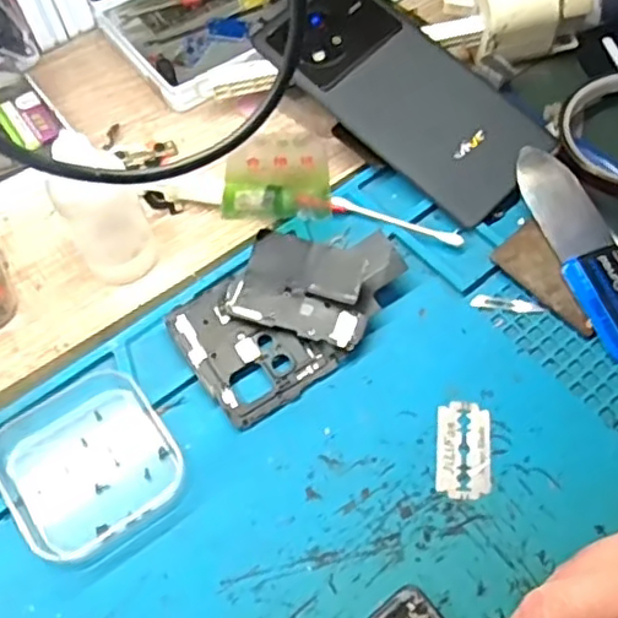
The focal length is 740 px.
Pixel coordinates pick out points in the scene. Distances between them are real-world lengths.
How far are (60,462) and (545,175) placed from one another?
0.860 feet

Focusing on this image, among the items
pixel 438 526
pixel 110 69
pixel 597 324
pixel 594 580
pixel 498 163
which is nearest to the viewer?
pixel 594 580

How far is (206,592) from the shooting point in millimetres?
287

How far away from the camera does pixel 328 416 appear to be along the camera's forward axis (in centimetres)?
32.3

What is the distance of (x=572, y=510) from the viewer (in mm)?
290

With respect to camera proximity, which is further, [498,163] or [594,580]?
[498,163]

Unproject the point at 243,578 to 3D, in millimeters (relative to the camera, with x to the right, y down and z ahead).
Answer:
(-24, 103, 289)

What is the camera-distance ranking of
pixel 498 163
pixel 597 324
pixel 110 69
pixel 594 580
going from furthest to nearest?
pixel 110 69 → pixel 498 163 → pixel 597 324 → pixel 594 580

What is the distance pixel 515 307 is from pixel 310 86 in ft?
0.52

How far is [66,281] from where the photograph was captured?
0.38m

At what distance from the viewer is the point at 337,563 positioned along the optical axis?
0.29m

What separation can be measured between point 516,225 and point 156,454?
0.20 meters

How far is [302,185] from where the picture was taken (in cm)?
37.8

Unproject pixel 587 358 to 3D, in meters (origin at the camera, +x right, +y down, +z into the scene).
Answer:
(0.127, 0.023, 0.326)

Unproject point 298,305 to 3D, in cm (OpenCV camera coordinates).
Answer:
(-0.4, -0.1, 33.9)

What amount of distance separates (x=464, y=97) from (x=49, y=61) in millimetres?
256

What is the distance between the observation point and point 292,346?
1.103 feet

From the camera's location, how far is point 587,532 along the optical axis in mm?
286

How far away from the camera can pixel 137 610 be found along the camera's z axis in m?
0.29

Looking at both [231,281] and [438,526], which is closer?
[438,526]

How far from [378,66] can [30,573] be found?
11.40 inches

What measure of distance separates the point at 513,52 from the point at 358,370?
210 millimetres

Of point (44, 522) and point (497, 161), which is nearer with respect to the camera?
point (44, 522)
